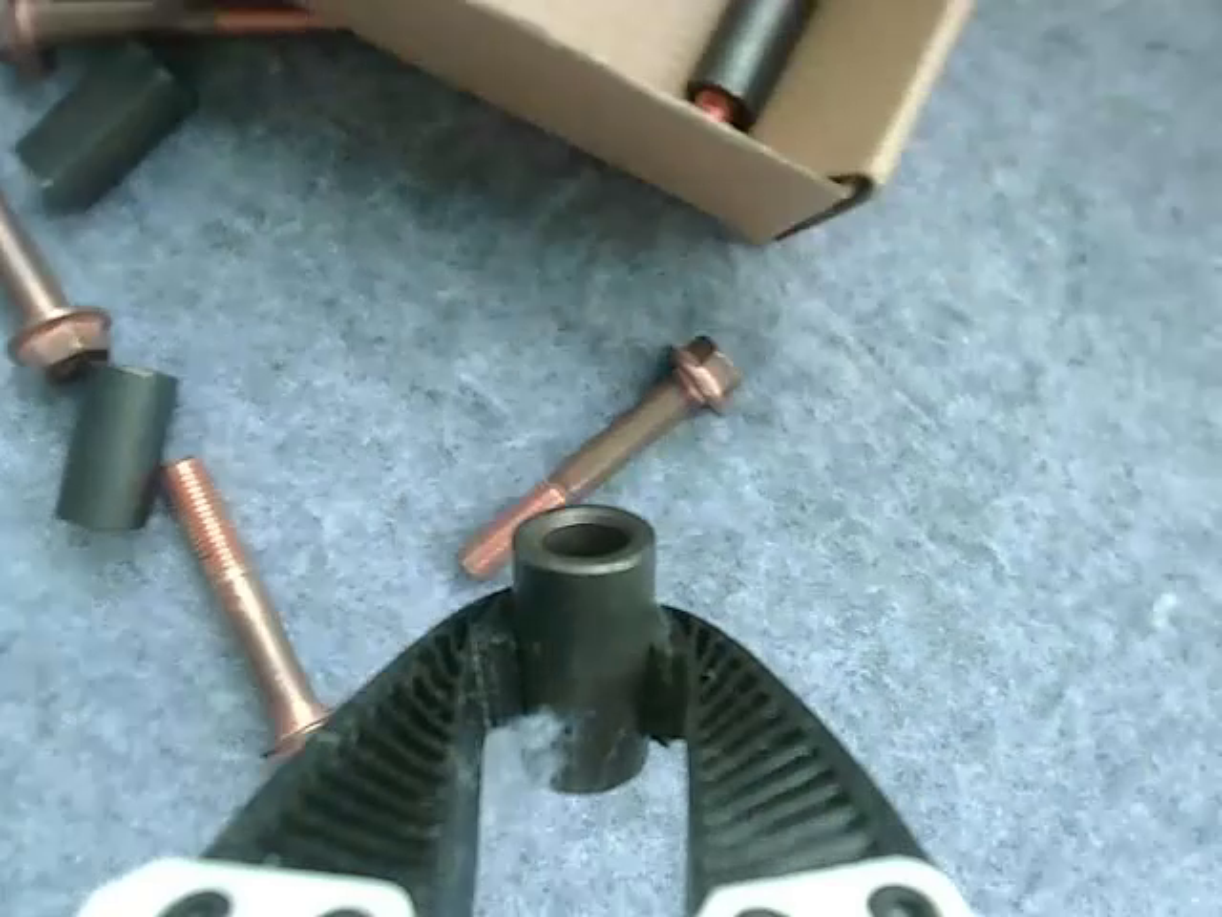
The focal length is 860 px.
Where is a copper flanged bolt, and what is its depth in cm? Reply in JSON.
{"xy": [608, 457], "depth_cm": 19.4}
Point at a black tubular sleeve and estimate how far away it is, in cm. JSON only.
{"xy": [583, 575], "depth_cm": 10.5}
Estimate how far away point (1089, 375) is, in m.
0.211
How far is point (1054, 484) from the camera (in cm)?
21.1
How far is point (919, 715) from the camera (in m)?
0.208
